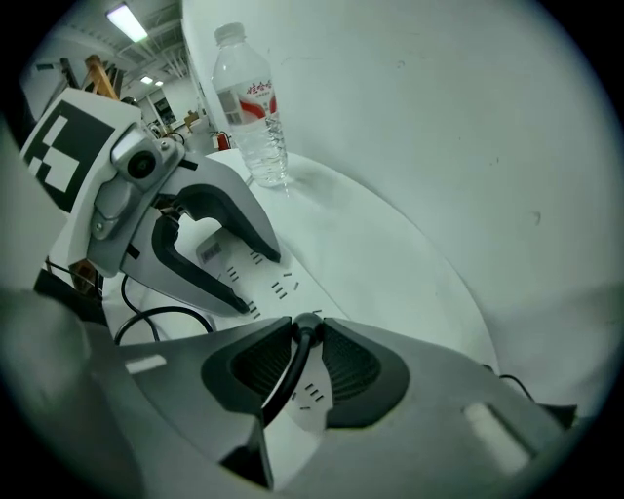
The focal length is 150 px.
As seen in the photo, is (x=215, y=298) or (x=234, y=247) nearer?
(x=215, y=298)

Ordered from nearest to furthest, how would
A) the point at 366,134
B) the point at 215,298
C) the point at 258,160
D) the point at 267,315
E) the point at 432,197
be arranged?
the point at 215,298 → the point at 267,315 → the point at 432,197 → the point at 366,134 → the point at 258,160

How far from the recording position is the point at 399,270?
0.513 feet

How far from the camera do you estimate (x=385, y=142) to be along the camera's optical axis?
0.151 metres

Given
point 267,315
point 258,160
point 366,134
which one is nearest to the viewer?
point 267,315

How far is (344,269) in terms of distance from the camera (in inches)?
6.38

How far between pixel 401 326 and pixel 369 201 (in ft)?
0.559

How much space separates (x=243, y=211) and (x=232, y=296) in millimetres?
69

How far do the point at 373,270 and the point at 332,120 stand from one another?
237mm

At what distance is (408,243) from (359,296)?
98 mm

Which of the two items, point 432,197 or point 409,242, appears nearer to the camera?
point 432,197

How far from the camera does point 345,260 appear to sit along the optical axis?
0.167 meters

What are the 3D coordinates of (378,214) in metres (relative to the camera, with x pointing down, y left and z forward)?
(-0.045, -0.096, 0.194)

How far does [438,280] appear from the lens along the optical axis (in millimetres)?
146

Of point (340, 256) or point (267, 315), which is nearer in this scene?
point (267, 315)

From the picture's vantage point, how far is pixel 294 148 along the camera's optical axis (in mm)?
337

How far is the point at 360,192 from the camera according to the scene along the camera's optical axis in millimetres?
216

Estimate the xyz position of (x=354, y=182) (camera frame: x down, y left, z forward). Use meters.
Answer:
(-0.107, -0.073, 0.228)

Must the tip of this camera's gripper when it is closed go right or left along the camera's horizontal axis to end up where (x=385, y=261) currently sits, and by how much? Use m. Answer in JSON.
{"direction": "right", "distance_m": 0.096}

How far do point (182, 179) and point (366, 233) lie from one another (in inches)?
7.62

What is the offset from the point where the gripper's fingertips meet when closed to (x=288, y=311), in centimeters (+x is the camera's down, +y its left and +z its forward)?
(0.2, 1.2, 1.2)

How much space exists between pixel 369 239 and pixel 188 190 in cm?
18.9

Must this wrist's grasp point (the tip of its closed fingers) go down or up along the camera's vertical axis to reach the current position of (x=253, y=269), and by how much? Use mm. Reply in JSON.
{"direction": "up", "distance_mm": 31}

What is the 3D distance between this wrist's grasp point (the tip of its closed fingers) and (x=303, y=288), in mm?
27

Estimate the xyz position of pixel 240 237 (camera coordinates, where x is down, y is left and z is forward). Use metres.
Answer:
(-0.010, 0.075, 0.149)

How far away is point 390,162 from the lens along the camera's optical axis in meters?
0.163

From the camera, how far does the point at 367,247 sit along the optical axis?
0.173 m
